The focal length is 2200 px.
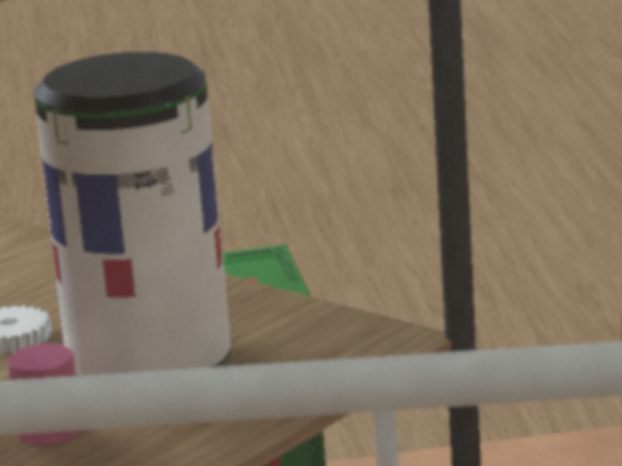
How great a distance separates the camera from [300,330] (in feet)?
2.97

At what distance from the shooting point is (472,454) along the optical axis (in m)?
0.90

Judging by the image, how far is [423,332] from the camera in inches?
35.27

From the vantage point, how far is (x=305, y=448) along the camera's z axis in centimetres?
107.3

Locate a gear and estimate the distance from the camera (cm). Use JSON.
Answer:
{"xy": [9, 329], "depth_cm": 91.0}
